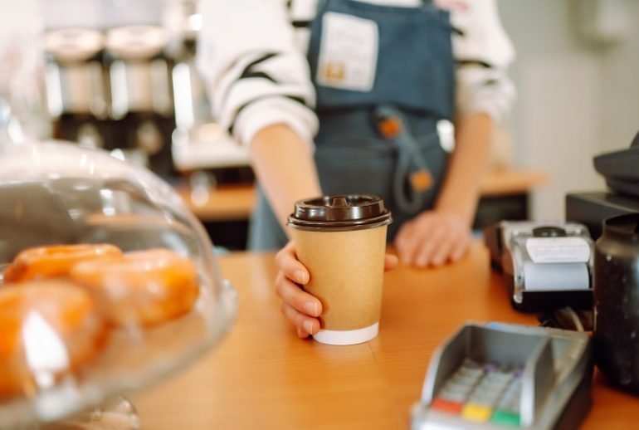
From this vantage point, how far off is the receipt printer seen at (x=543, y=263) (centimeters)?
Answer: 82.9 cm
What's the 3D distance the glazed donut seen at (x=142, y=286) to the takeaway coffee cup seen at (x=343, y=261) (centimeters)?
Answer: 18.2 cm
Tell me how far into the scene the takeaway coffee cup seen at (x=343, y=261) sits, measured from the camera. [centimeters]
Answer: 77.1 cm
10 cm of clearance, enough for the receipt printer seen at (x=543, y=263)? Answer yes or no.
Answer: yes
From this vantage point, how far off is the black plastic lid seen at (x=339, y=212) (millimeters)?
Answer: 757 mm
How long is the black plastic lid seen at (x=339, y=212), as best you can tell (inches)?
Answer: 3.2 in
